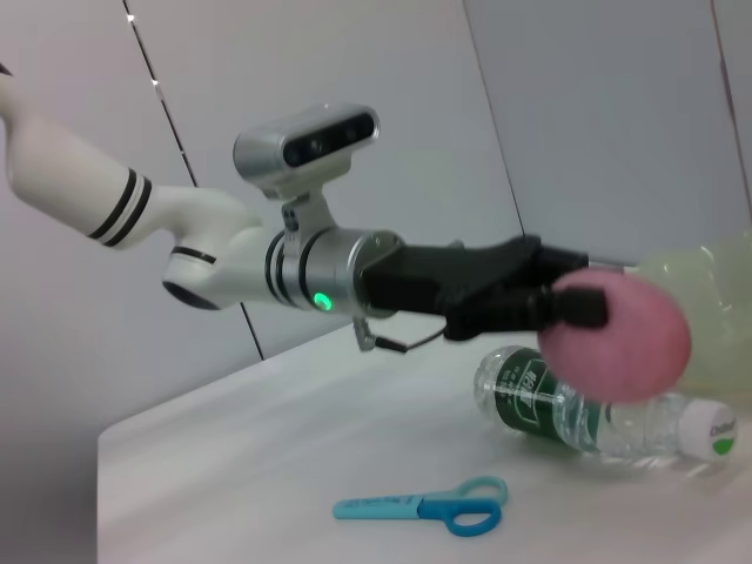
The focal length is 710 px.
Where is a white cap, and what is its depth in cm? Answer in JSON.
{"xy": [706, 422], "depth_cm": 39.0}
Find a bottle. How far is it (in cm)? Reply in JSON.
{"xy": [518, 393], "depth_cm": 48.0}
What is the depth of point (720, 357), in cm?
45.3
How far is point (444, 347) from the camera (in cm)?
73.6
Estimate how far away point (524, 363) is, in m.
0.490
